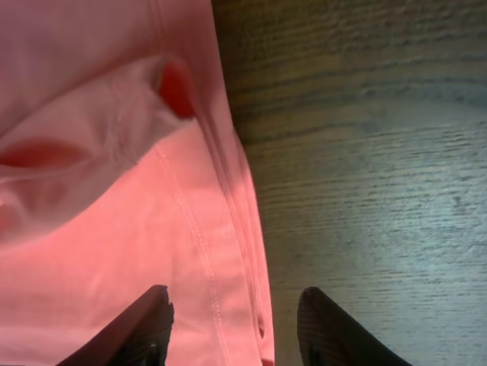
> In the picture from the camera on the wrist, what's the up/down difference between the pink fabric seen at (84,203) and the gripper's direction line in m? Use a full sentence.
In the gripper's frame, the pink fabric's up/down displacement from the approach line is 0.004 m up.
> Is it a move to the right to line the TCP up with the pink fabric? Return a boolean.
False
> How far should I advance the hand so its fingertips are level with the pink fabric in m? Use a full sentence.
In the gripper's forward direction, the gap from the tips to the pink fabric measures 0.052 m.
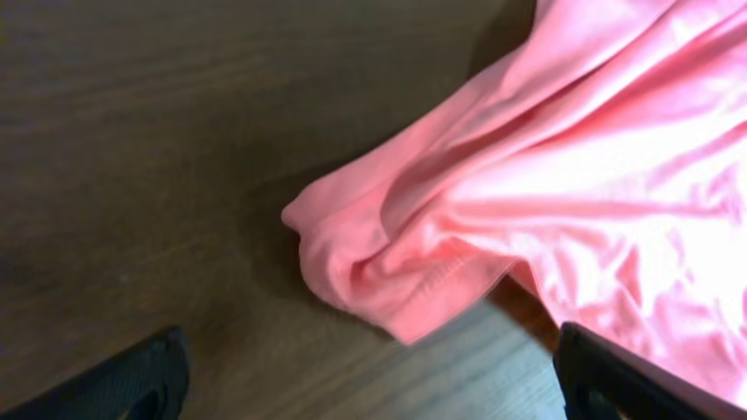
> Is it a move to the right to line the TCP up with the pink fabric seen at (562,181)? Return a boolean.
True
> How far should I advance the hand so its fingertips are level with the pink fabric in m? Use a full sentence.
In the gripper's forward direction, the gap from the tips to the pink fabric measures 0.131 m.
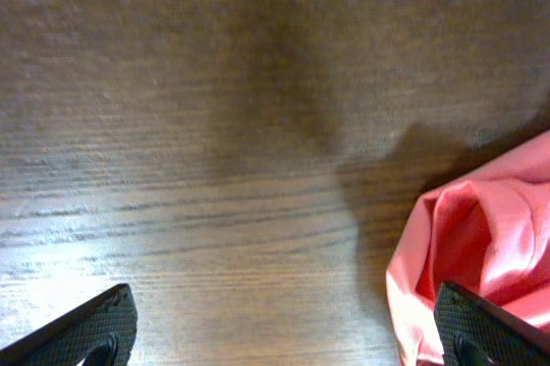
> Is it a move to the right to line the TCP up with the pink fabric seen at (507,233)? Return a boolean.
True
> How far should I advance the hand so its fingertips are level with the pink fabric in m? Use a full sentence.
In the gripper's forward direction, the gap from the tips to the pink fabric measures 0.026 m.
